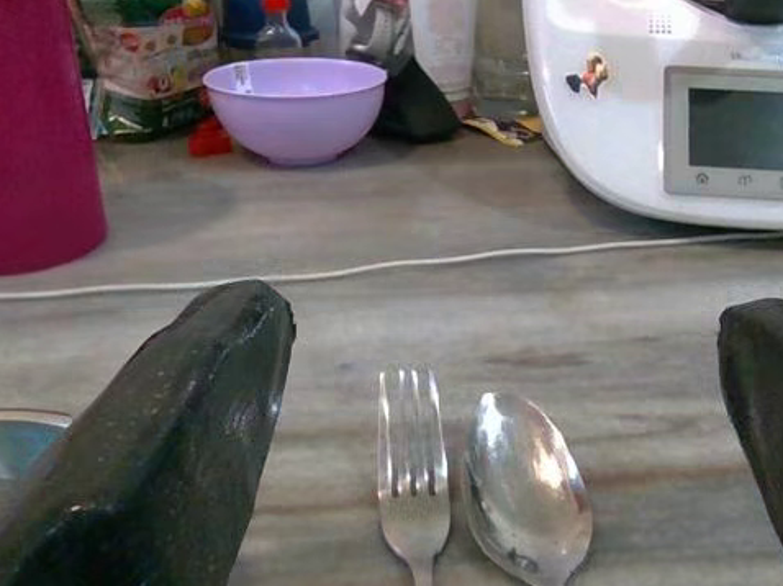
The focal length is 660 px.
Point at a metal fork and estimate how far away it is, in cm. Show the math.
Position in the image: (415, 490)
Opposite edges: (380, 524), (450, 519)
Size in the image = sqrt((450 - 380)**2 + (524 - 519)**2) = 70 px
Actual size ~ 2.2 cm
Depth = focal length * actual size / size in the image = 660 * 2.2 / 70 = 20.7 cm
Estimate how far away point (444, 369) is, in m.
0.286
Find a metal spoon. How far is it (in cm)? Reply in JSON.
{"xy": [529, 503], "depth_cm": 20.5}
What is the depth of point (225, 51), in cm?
58.3
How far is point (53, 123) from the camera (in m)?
0.334
